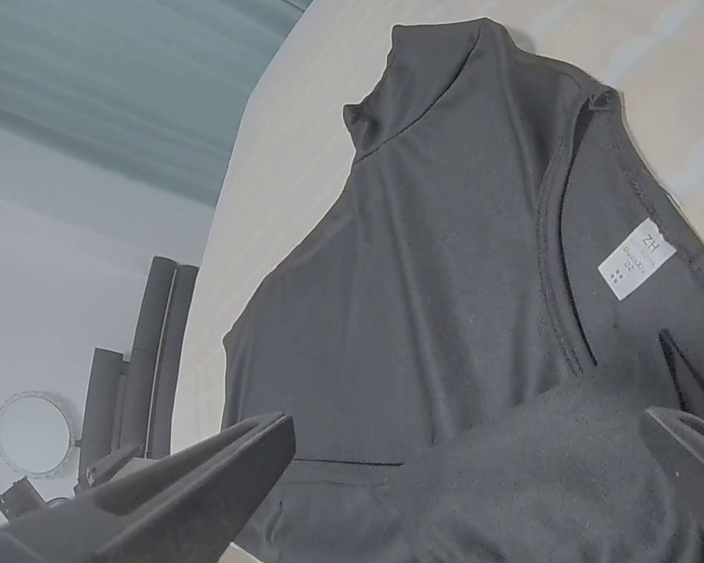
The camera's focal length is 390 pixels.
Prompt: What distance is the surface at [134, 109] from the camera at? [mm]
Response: 1945 millimetres

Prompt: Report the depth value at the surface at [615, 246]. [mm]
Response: 138 millimetres

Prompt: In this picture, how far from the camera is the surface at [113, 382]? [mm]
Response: 2129 millimetres

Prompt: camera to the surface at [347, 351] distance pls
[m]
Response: 0.311 metres

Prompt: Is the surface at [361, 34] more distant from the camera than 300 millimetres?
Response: Yes

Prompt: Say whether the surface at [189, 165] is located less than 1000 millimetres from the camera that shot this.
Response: No

